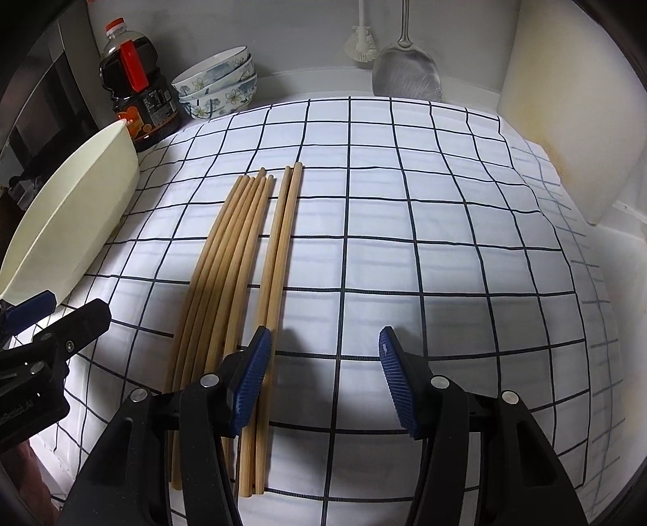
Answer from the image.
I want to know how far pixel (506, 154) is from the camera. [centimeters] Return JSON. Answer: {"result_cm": 20.7}
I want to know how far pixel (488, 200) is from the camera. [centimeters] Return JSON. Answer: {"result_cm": 17.4}
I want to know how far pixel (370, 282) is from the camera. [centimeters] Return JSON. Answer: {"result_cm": 14.8}
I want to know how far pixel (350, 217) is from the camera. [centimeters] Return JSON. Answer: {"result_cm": 17.5}
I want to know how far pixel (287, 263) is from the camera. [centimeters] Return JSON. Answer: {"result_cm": 15.8}
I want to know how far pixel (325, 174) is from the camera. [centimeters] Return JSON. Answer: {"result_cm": 20.1}
